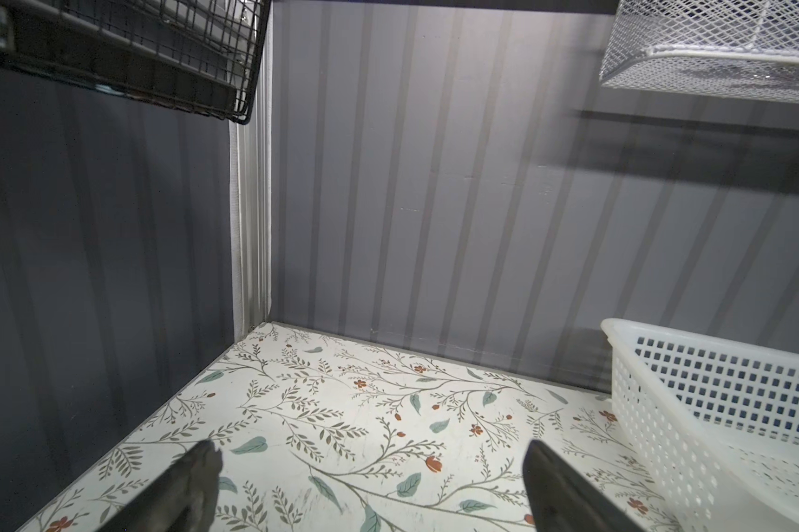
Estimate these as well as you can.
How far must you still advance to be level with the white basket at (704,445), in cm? I'd say 7.8 centimetres.
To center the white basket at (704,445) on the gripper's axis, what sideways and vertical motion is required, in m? The gripper should go 0.228 metres right and 0.102 metres down.
